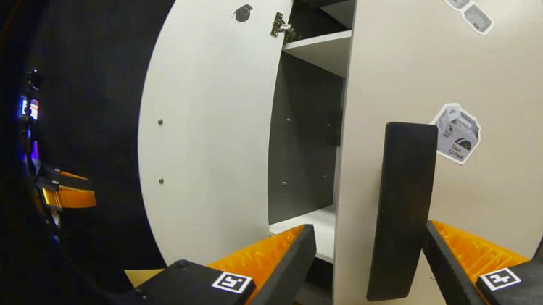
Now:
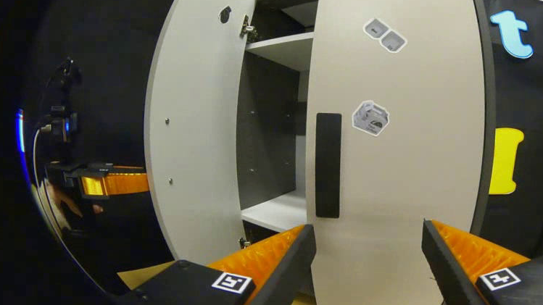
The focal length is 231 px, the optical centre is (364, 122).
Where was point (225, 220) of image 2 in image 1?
[246, 233]
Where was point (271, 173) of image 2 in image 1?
[306, 186]
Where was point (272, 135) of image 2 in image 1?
[310, 146]
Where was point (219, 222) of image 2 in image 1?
[237, 234]
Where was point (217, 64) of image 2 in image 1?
[247, 64]
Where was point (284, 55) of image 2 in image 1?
[326, 57]
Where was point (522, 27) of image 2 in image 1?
out of view
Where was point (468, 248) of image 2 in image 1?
on the gripper
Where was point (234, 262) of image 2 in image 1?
on the gripper
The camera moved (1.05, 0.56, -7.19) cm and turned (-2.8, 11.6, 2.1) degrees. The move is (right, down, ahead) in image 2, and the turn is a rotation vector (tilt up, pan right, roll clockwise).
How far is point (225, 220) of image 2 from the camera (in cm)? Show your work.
Match in image 1: (246, 233)
Lens distortion: too large to triangulate
Depth ≈ 40.2 cm
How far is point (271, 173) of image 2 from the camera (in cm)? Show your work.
Match in image 1: (306, 186)
Lens distortion: too large to triangulate
Depth ≈ 56.9 cm
